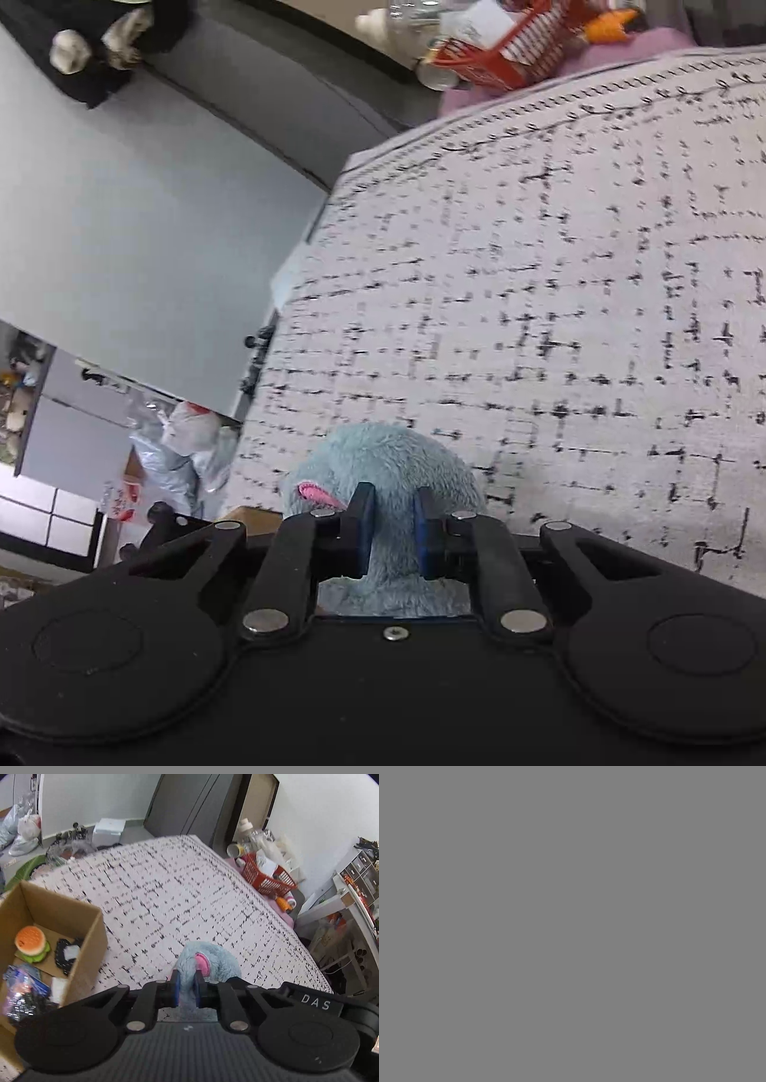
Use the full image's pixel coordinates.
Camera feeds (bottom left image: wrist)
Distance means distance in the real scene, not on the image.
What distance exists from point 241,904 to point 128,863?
0.289 meters

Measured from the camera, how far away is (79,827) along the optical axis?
0.865m

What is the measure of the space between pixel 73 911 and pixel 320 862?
0.998 m

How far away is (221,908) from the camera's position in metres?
0.393

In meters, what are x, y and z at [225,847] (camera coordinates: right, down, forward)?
(0.152, -0.346, 0.654)

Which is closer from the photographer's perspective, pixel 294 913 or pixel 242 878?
pixel 242 878

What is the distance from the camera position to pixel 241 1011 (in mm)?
70

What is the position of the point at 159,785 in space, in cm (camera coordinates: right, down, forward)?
(-22.6, -118.5, 104.9)

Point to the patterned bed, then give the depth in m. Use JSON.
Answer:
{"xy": [165, 897], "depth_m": 0.355}

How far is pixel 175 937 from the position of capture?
31.5cm

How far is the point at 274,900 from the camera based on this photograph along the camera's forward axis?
558 mm

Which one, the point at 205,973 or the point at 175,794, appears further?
the point at 175,794

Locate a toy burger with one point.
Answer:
(30, 943)

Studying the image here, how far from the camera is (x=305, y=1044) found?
4.1 centimetres

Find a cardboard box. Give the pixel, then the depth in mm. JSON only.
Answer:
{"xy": [87, 954], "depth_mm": 162}

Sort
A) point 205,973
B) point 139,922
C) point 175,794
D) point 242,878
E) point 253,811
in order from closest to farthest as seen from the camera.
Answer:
point 205,973 < point 139,922 < point 242,878 < point 253,811 < point 175,794

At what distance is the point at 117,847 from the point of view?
14.91 inches

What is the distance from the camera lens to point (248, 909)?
1.421ft

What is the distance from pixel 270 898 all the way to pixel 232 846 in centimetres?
26.7

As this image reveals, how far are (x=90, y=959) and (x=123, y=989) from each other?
0.369 feet
